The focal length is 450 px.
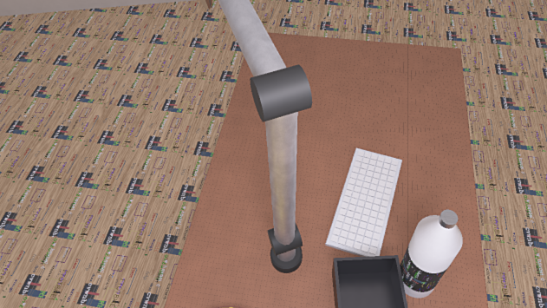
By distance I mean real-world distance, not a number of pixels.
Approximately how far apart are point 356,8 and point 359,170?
1.820 metres

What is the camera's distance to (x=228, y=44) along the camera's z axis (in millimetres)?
2607

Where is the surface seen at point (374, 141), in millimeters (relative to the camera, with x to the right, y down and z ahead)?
(292, -35, 1282)

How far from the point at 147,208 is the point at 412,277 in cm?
135.6

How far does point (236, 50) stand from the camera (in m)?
2.573

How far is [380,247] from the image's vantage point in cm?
108.7

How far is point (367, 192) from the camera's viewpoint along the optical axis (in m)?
1.171

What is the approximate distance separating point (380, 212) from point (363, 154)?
0.594 ft

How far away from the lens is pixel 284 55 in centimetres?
150.7

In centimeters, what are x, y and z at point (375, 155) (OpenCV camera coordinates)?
(28.3, 0.4, 123.4)

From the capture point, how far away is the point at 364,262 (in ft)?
3.313

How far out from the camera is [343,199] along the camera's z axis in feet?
3.812

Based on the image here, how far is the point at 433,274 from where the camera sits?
2.974 ft

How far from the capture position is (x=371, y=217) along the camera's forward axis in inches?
44.47

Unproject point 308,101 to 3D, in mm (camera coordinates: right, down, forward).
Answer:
(43, -65, 547)
